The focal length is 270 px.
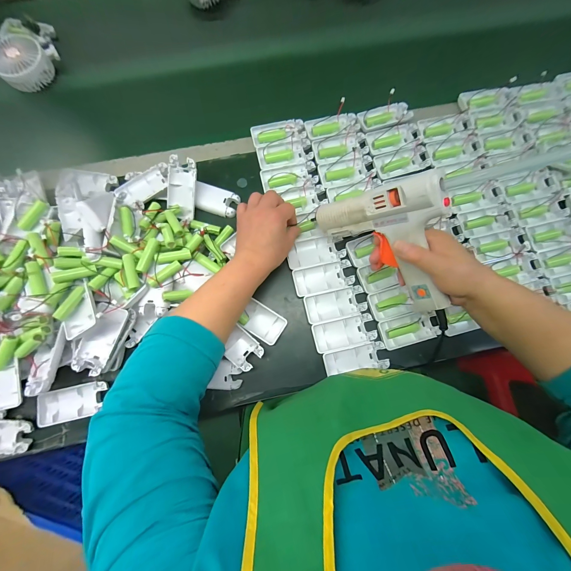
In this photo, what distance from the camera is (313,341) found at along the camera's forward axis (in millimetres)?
406

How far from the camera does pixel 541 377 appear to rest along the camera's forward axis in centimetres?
30.9

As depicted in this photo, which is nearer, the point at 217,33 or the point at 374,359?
the point at 374,359

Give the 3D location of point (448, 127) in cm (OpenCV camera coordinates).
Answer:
(29.3, -28.4, 47.8)

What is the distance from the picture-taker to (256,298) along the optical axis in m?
0.427

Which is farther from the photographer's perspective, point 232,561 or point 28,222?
point 28,222

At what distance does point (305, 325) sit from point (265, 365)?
89mm

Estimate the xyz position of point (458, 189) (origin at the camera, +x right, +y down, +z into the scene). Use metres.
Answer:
(0.298, -0.165, 0.458)

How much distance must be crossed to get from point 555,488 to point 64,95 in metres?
0.849

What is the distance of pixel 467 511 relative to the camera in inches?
7.50

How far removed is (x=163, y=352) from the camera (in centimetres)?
27.6

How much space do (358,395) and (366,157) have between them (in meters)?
0.388

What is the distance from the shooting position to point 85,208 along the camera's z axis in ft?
1.153

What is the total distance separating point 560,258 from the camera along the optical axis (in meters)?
0.437

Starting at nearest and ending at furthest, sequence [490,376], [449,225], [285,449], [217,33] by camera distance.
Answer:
[285,449], [449,225], [217,33], [490,376]

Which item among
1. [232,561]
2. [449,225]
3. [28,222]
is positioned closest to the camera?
[232,561]

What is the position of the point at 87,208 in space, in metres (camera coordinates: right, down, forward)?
(-0.262, -0.102, 0.352)

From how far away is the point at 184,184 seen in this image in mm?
424

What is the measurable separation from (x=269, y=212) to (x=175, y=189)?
17.2cm

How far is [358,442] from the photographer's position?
0.258 m

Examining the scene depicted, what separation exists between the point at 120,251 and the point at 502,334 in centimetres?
50.3

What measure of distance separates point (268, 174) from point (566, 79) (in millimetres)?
608

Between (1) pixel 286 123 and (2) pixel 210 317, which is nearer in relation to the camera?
(2) pixel 210 317
